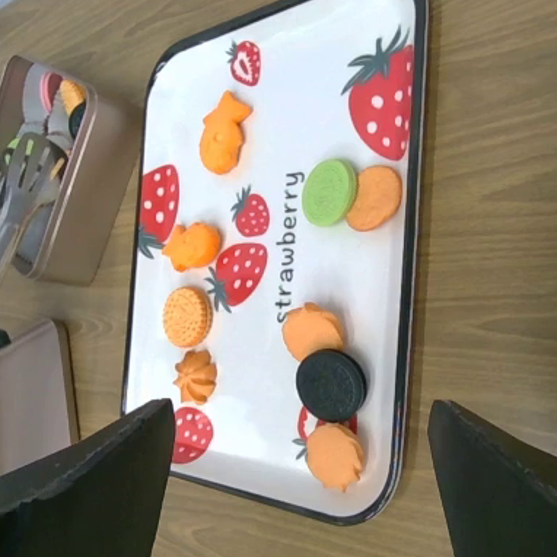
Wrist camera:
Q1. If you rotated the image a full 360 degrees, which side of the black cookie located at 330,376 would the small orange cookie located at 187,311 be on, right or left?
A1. Left

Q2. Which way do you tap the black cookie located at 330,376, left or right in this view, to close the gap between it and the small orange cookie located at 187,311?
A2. Left

